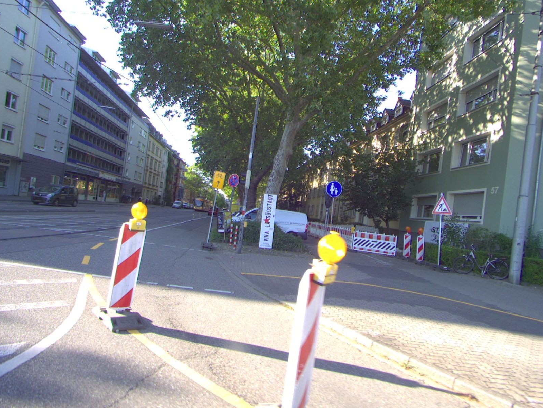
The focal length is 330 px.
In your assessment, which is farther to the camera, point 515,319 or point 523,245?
point 523,245

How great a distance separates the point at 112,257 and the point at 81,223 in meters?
8.66

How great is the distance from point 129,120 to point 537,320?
199 feet

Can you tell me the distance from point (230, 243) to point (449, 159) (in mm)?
14262

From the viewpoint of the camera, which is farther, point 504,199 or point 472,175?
point 472,175

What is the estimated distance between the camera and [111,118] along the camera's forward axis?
4979 centimetres

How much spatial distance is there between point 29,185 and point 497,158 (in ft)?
122

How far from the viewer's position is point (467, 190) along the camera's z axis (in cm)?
1804

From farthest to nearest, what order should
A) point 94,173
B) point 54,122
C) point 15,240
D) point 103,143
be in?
1. point 103,143
2. point 94,173
3. point 54,122
4. point 15,240

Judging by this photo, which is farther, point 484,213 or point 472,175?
point 472,175

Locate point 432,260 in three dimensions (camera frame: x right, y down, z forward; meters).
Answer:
(6.99, 2.36, 14.67)

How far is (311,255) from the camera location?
48.7ft

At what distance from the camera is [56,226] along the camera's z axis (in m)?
13.0

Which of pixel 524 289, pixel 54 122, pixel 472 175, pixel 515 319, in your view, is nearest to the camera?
pixel 515 319

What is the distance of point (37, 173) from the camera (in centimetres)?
3292

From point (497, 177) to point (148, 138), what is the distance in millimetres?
65768

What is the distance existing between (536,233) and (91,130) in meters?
46.9

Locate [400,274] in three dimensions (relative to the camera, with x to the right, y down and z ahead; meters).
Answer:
(4.37, 2.30, 11.35)

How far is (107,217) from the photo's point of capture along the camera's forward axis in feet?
70.1

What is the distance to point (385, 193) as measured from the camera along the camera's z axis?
21.5 m

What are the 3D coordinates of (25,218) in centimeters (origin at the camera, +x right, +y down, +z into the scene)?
(-1110, 61, 1485)

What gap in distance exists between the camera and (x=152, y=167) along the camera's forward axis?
75.5 m

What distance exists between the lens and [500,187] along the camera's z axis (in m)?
15.8
